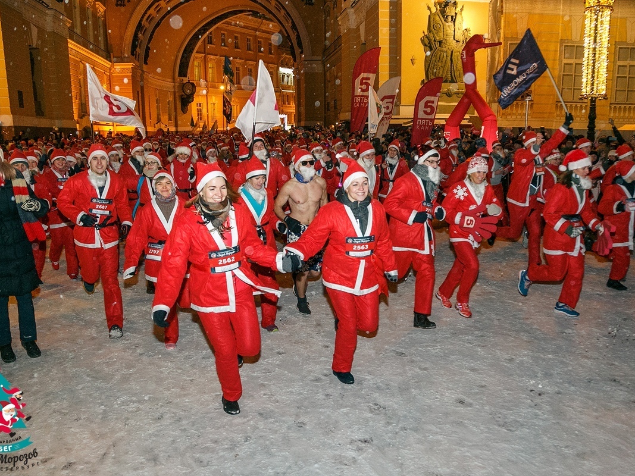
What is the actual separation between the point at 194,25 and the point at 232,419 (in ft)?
208

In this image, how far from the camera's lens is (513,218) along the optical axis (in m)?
8.74

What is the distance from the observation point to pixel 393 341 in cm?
556

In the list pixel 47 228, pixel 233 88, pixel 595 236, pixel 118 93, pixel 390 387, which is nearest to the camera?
pixel 390 387

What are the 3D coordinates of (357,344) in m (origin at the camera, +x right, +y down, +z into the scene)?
(0.46, 1.21, 5.47)

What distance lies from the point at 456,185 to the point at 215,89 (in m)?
72.4

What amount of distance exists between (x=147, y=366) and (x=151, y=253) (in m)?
1.27

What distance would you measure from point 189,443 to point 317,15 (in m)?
46.3

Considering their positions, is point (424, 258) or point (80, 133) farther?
point (80, 133)

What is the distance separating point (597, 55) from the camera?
18.1 meters

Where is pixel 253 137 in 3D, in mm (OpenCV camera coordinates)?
(-806, -1255, 6022)

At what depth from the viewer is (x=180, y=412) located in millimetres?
4110

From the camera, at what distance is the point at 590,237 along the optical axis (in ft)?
21.2

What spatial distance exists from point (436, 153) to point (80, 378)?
15.1 feet

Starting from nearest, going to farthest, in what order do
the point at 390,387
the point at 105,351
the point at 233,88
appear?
1. the point at 390,387
2. the point at 105,351
3. the point at 233,88

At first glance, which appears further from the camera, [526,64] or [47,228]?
[526,64]

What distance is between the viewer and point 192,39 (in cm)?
6146

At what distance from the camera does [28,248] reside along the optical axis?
5039mm

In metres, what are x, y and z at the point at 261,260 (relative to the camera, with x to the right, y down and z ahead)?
(-0.48, 0.20, 4.11)

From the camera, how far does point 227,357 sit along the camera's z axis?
12.7 feet

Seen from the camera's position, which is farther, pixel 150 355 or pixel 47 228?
pixel 47 228

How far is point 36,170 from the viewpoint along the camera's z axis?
9.31 m

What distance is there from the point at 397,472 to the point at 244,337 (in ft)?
4.99
